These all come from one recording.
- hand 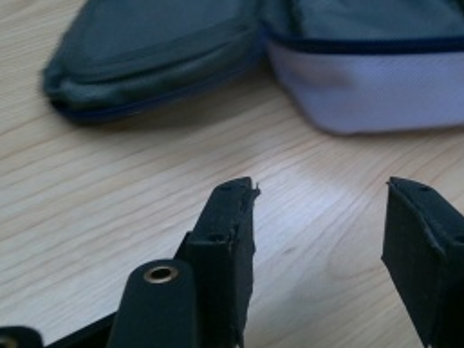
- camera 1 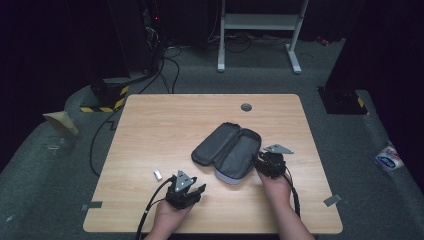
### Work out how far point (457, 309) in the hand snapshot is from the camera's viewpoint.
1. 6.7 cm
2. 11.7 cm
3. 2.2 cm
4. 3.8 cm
1

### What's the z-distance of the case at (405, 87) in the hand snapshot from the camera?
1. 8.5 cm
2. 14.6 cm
2

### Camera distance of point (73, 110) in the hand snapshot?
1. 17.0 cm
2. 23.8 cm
1

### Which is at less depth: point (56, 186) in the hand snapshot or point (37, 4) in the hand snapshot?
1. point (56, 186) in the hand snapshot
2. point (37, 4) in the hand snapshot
1

